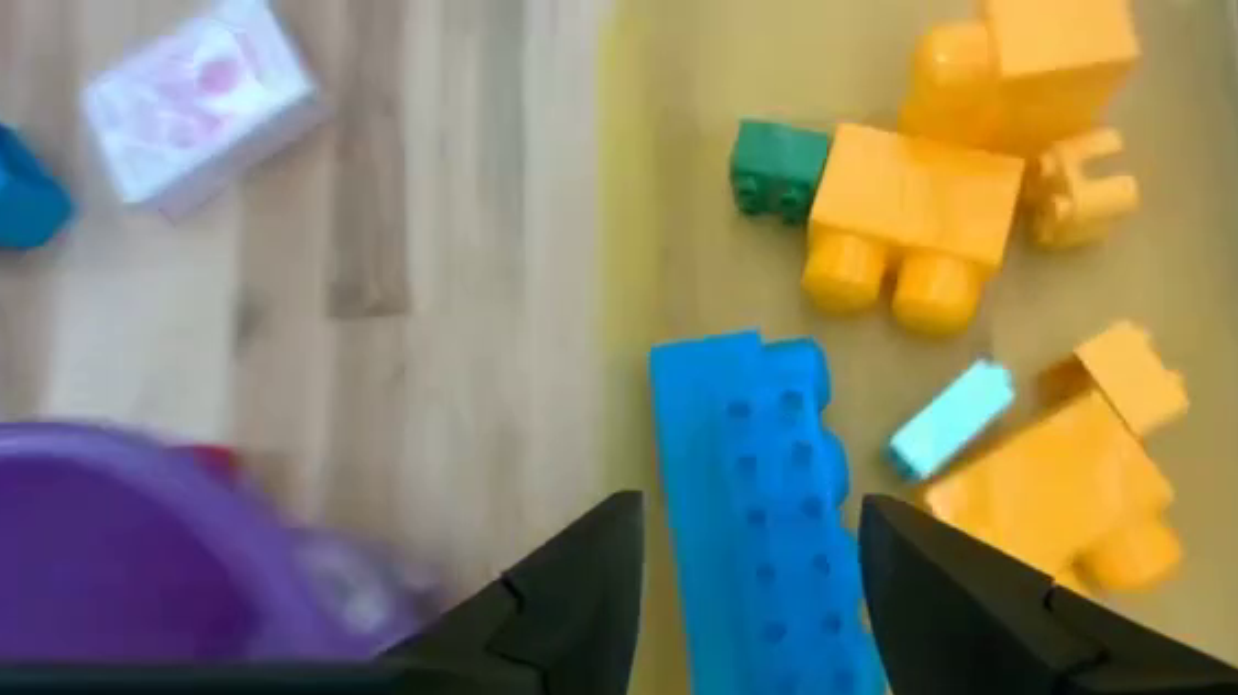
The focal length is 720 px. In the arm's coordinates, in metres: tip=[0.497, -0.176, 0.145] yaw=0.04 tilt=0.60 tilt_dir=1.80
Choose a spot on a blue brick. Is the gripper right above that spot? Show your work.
Blue brick: pixel (766, 528)
Where the gripper would land: (767, 541)
Error right in the image ≈ 0.000 m
Error up in the image ≈ 0.003 m
Image right, in the arm's axes = (cos(yaw), sin(yaw)) = (cos(0.04), sin(0.04)) = (0.999, 0.040)
Image up, in the arm's axes = (-sin(yaw), cos(yaw)) = (-0.040, 0.999)
Move = error right × image right + error up × image up = 0.000 × (0.999, 0.040) + 0.003 × (-0.040, 0.999) = (0.000, 0.003) m
Goal = tip + move = (0.497, -0.176) + (0.000, 0.003) = (0.497, -0.173) m
Distance to move = √(0.000² + 0.003²) = 0.003 m
Lined up (within 0.02 m)? 0.003 < 0.02, so yes
